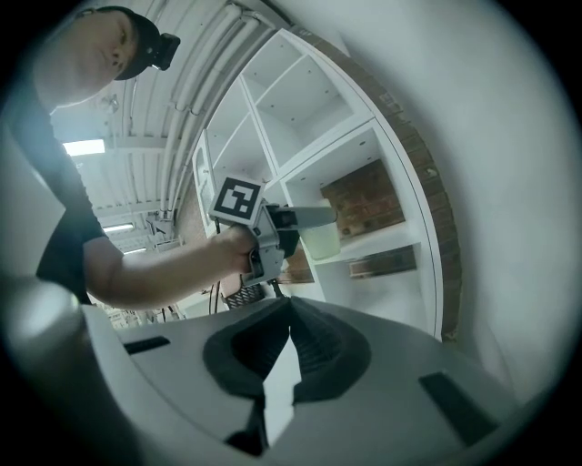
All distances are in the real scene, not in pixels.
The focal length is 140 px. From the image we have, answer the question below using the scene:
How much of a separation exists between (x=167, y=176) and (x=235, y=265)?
2732 mm

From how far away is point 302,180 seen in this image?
1.319ft

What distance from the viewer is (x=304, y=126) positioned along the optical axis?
538 mm

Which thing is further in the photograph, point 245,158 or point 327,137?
point 245,158

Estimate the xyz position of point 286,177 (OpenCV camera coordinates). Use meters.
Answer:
(-0.013, -0.147, 0.368)

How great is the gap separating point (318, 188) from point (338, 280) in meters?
0.357

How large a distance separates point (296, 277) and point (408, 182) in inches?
29.39

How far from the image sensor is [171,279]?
0.481ft

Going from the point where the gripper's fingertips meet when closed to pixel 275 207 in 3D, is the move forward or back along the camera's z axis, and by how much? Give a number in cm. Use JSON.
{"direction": "forward", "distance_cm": 8.7}

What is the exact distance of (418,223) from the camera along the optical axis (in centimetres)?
20.3

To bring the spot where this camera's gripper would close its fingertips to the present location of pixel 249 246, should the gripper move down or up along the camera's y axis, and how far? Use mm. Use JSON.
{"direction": "up", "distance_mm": 30}

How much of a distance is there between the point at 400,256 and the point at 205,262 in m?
0.632

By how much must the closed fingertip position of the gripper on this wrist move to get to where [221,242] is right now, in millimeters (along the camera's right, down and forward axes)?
(-93, -36, 77)

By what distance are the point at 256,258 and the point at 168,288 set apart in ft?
0.447

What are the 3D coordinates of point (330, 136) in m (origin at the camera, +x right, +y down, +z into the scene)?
(0.089, -0.216, 0.271)

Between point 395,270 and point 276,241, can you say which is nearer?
point 276,241

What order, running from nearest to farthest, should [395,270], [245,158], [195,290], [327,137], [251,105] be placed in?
[195,290] < [327,137] < [251,105] < [395,270] < [245,158]

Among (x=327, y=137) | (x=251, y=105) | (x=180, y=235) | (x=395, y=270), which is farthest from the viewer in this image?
(x=180, y=235)

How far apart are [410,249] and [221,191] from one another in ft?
2.046

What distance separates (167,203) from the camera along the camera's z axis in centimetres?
231.1

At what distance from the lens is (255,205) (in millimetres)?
177

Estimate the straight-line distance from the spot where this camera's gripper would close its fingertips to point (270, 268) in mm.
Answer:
99

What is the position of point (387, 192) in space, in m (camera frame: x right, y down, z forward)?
(0.379, -0.150, 0.467)

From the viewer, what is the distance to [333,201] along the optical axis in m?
0.613

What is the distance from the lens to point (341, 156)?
1.029ft

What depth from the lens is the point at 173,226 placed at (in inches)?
120.40

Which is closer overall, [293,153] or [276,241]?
[276,241]
